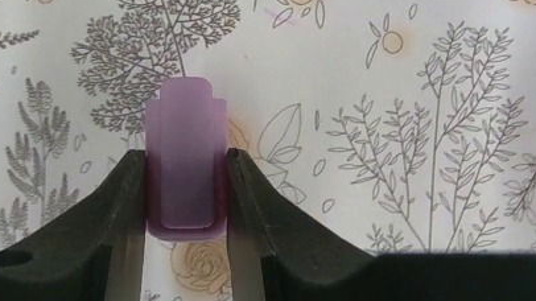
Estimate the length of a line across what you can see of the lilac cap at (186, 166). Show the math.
True size ≈ 4.3 cm
Edges: (186, 78), (186, 239)
Size in pixels = 239 - 78 = 161 px
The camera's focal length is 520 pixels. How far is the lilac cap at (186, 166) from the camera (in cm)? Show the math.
Distance from the camera = focal length · true size / size in pixels = 520 · 4.3 / 161 = 13.9 cm
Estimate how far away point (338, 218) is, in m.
0.206
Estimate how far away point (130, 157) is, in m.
0.135
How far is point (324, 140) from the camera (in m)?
0.206
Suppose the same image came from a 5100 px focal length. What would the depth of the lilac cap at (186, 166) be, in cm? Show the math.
Distance from the camera = focal length · true size / size in pixels = 5100 · 4.3 / 161 = 136.2 cm
